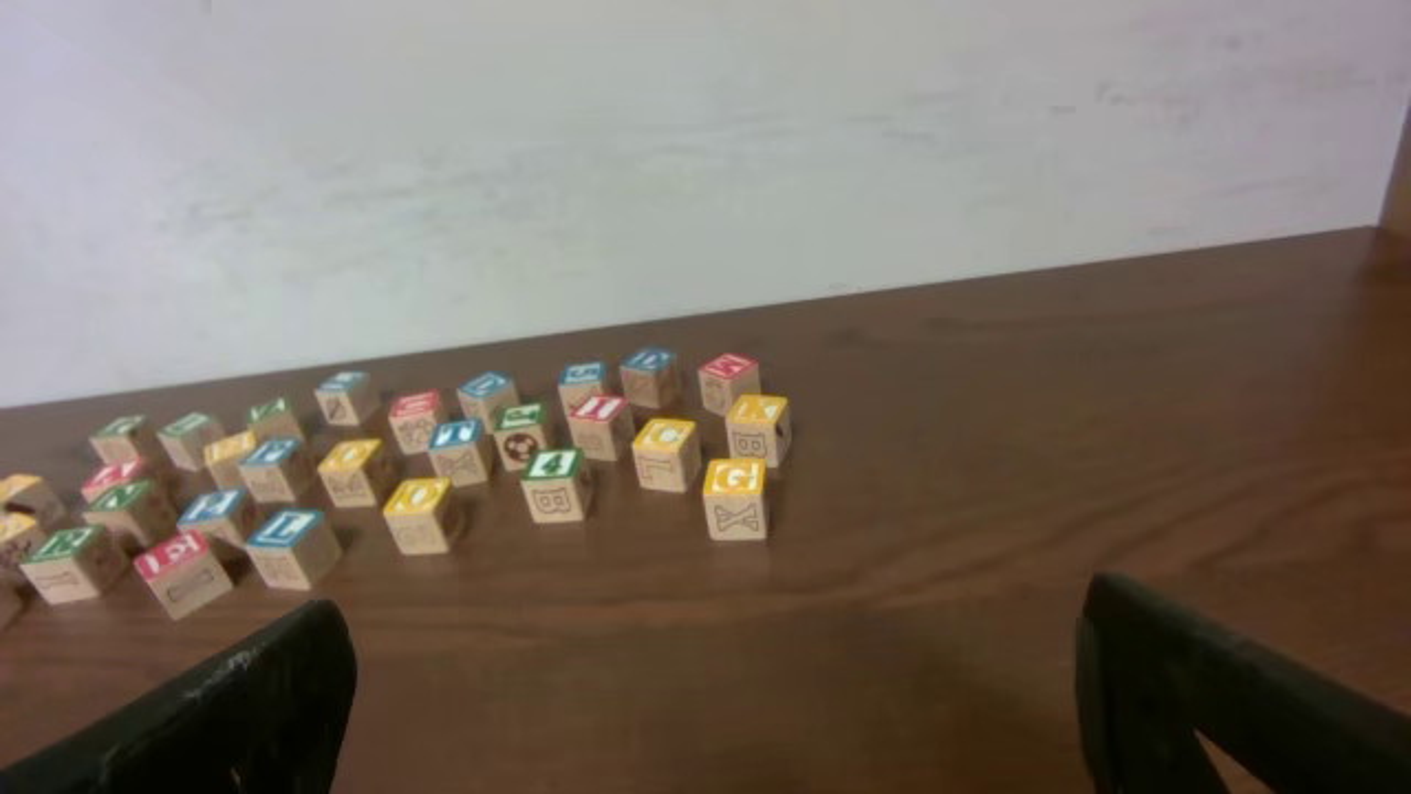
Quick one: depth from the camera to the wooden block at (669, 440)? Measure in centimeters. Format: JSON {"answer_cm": 40.3}
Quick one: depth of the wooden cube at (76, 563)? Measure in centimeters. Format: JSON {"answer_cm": 39.0}
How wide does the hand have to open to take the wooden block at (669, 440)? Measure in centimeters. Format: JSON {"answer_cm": 3.8}
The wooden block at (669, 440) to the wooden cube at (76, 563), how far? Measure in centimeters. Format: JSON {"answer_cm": 33.3}
